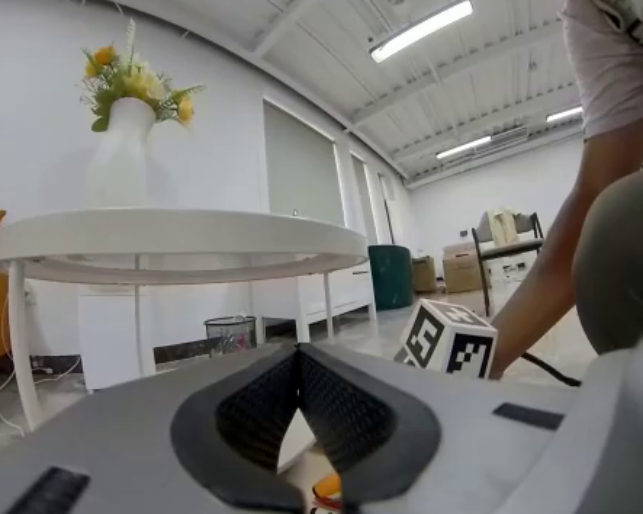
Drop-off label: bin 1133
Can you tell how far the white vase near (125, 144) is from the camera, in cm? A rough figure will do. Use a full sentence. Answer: From where the picture was taken, the white vase near (125, 144) is about 21 cm away.
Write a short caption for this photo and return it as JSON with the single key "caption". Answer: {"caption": "A low view of a bright room with a white table and a person reaching down"}
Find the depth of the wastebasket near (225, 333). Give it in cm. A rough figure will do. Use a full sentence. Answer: The distance from the camera to the wastebasket near (225, 333) is 80 cm.
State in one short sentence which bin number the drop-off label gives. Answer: The drop-off label gives bin 1133.
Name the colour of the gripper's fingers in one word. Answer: Black
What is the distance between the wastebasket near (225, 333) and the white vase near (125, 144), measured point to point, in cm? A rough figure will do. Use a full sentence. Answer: The distance of the wastebasket near (225, 333) from the white vase near (125, 144) is about 76 cm.
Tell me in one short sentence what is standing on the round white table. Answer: A white vase of flowers is standing on the round white table.
